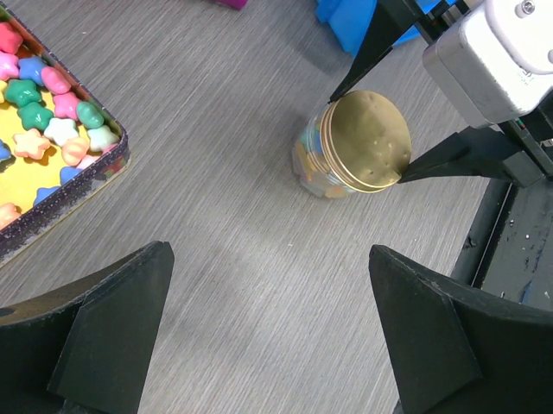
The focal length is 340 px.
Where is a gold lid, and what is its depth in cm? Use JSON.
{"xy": [365, 137], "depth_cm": 27.2}
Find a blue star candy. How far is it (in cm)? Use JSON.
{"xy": [31, 66], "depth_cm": 26.2}
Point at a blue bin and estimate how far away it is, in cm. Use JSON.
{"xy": [348, 17], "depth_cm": 34.4}
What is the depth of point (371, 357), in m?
0.33
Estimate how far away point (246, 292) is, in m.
0.30
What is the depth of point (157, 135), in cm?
30.1
